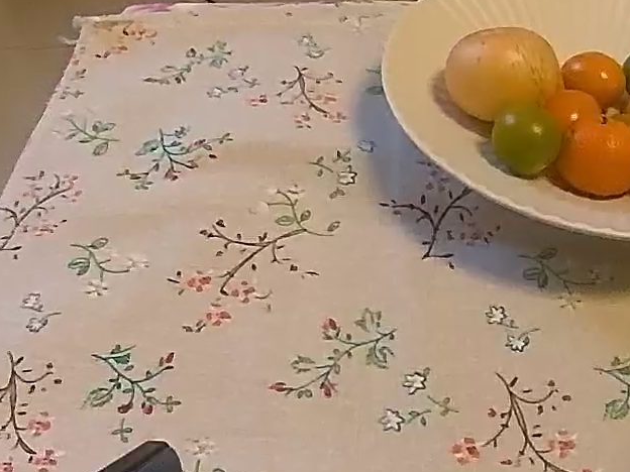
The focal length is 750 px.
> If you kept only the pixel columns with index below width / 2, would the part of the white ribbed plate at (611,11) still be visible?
no
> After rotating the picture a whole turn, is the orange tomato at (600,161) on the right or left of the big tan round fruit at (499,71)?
right
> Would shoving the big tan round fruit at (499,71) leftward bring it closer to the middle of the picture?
yes
